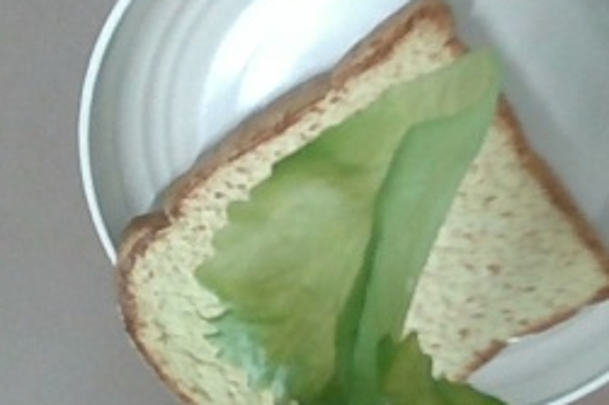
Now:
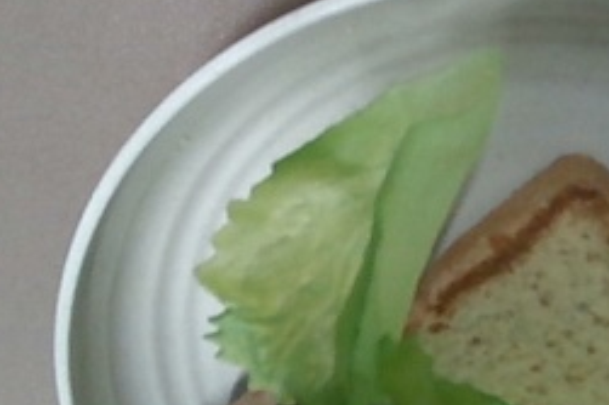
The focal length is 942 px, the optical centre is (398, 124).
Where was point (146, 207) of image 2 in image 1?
[147, 18]
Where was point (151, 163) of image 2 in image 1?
out of view
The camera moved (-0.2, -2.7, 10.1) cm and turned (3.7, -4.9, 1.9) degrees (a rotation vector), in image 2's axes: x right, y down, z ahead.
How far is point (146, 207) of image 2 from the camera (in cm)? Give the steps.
Match in image 1: (147, 18)
Lens distortion: small
Without the rotation = (147, 18) rotated by (-3.7, 4.9, -1.9) degrees = (230, 88)
Shift in y = 88 - 207 = -119 px
Pixels from centre = 88 - 124 = -36 px
Depth = (focal length · move down - pixels from centre · move ahead) / shift = (942 · (-2.7) - (-36) · 10.1) / (-119) = (-2543.4 - (-363.6)) / (-119) = -2179.8 / (-119) = 18.3 cm
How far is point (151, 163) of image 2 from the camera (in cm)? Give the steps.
Match in image 1: out of view, so can't triangulate
Estimated depth ≈ 17.0 cm
